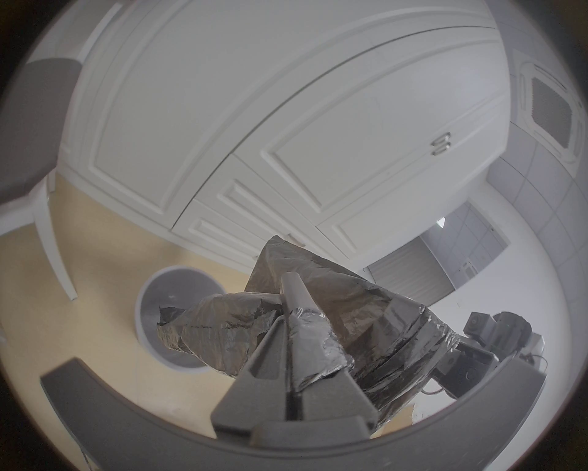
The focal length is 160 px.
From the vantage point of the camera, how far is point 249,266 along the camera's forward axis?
2.424ft

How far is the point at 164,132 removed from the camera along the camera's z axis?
26.6 cm

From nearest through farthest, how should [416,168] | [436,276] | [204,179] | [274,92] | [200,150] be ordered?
[274,92]
[200,150]
[204,179]
[416,168]
[436,276]

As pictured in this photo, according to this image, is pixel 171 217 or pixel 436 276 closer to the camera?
pixel 171 217

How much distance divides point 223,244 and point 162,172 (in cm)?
33.9

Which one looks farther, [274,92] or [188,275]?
[188,275]

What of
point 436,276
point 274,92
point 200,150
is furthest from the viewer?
point 436,276

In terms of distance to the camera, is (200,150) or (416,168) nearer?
(200,150)

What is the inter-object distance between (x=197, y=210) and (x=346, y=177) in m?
0.49

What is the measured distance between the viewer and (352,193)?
0.53 metres

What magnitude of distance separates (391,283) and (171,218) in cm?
601.2

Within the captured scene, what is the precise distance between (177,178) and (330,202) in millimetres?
486

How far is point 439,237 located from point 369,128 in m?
5.22

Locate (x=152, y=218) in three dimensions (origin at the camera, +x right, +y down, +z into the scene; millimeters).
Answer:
(-477, -61, 426)

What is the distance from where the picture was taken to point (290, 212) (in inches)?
21.39

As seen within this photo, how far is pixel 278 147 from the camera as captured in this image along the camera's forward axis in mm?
369

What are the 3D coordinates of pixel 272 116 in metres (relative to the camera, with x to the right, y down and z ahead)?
(-0.048, -0.273, 0.310)

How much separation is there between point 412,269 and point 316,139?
600.4 centimetres

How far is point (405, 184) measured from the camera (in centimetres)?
53.6

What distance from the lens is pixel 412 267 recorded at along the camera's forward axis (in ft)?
15.15

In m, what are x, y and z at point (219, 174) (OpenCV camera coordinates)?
(-0.199, -0.167, 0.387)

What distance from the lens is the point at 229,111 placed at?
28.0 cm

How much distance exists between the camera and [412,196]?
595 mm
